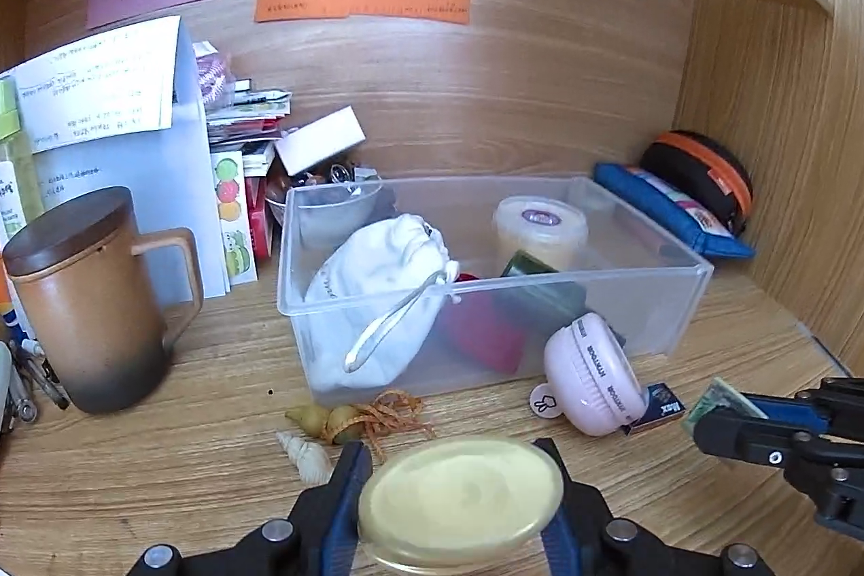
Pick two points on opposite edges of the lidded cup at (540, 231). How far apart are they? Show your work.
Physical size ≈ 6.5 cm
Edges: (494, 221), (587, 241)
Size in pixels = √((587 - 494)² + (241 - 221)²) = 95 px
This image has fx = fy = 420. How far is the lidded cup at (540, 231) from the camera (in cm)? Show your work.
Depth = focal length × physical size / size in pixels = 420 × 6.5 / 95 = 28.7 cm
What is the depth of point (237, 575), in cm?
6.1
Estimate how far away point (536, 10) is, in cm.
33.3
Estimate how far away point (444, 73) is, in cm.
36.1
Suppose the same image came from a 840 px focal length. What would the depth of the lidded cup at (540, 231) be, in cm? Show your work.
Depth = focal length × physical size / size in pixels = 840 × 6.5 / 95 = 57.5 cm
